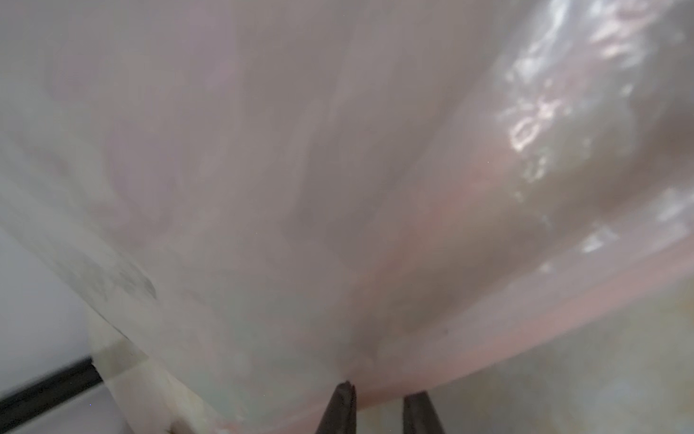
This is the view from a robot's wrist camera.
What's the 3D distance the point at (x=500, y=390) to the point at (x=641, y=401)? Around 32 mm.
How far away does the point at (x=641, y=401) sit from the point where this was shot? Around 67 mm.
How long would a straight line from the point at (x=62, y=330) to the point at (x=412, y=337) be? Around 518 mm.
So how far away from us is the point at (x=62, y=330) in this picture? Around 439 mm.
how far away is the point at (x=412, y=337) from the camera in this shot Around 105 mm.
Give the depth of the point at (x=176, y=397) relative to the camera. Around 257 mm.
